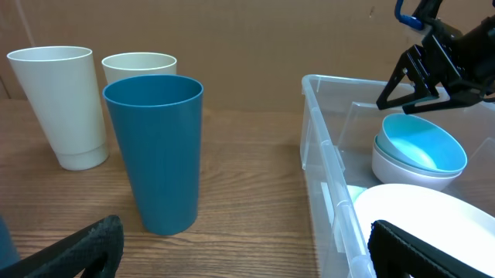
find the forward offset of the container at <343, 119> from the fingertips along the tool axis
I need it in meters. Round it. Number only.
0.34

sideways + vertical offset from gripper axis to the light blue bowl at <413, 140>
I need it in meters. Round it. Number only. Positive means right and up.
+0.28, -0.11

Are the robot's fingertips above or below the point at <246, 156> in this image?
below

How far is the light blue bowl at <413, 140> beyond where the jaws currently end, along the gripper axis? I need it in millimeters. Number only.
304

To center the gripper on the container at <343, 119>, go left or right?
right

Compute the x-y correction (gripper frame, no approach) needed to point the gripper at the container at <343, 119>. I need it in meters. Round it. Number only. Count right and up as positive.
+0.17, -0.09

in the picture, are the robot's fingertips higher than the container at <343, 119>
no

